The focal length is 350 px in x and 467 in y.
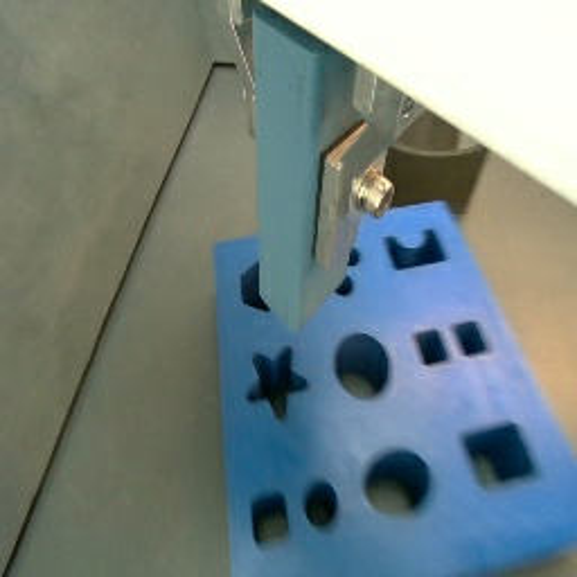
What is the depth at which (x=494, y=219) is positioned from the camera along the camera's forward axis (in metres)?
0.403

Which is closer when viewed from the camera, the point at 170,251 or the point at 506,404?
the point at 506,404

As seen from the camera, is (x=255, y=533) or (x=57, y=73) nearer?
(x=255, y=533)

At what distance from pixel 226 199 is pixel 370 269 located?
0.203 m

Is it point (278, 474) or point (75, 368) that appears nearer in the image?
point (278, 474)

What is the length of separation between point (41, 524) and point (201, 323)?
0.173 m

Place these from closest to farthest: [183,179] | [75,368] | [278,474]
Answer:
[278,474] → [75,368] → [183,179]

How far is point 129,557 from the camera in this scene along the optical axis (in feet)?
0.838

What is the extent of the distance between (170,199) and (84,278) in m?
0.133

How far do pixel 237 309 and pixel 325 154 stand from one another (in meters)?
0.189

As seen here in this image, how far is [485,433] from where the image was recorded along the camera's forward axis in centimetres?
24.8

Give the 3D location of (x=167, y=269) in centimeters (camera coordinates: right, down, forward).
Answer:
(-12.4, -1.8, 38.4)

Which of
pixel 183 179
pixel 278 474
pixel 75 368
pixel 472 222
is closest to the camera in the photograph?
pixel 278 474

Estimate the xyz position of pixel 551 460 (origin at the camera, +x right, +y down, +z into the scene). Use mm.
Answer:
(177, 84, 230)

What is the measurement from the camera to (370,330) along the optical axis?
0.281 m

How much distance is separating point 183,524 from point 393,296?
0.214 metres

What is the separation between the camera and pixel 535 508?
21.7cm

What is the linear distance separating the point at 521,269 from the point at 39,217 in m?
0.481

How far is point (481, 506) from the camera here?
219 mm

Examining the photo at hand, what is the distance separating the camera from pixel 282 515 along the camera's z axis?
0.843ft

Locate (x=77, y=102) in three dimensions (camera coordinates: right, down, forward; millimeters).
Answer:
(-221, -153, 379)

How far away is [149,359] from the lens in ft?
1.091

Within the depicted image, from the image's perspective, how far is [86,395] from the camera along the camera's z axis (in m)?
0.317
